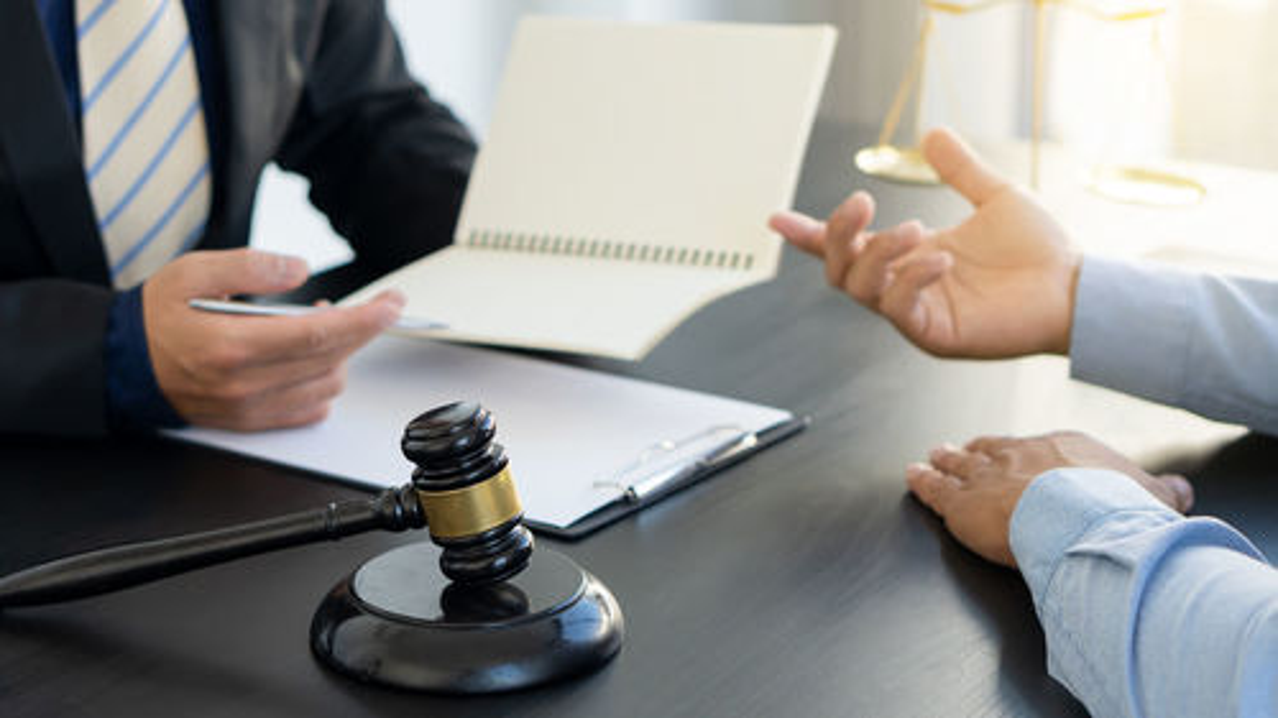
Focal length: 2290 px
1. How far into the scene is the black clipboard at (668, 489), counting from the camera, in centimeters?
Its depth is about 101.4cm.
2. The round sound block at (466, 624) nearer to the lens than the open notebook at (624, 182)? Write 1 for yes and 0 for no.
1
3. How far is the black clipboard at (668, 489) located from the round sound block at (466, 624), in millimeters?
The distance is about 180mm.
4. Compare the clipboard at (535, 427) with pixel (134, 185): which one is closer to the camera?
The clipboard at (535, 427) is nearer the lens.
